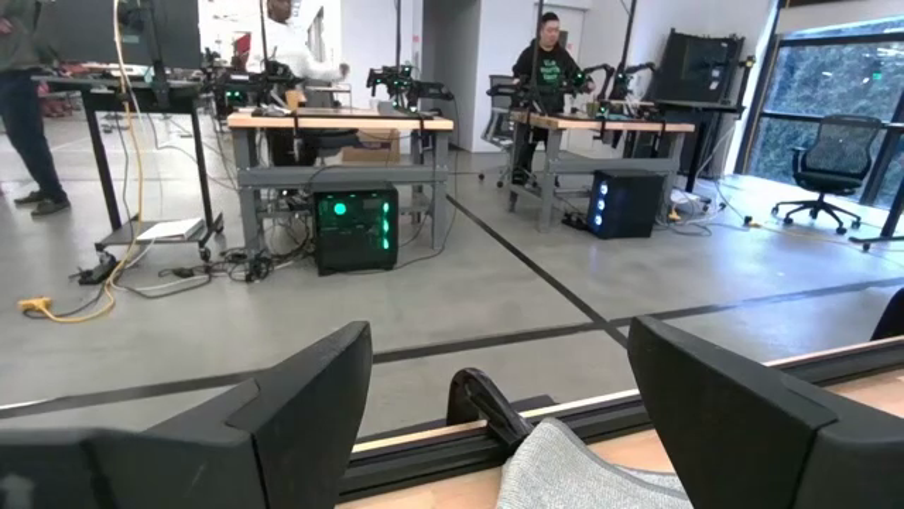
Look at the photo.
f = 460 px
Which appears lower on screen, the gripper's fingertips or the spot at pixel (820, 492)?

the spot at pixel (820, 492)

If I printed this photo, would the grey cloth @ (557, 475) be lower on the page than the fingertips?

yes

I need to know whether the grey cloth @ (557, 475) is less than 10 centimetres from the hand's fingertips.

no

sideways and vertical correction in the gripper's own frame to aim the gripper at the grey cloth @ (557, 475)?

right 5.1 centimetres, then down 16.4 centimetres

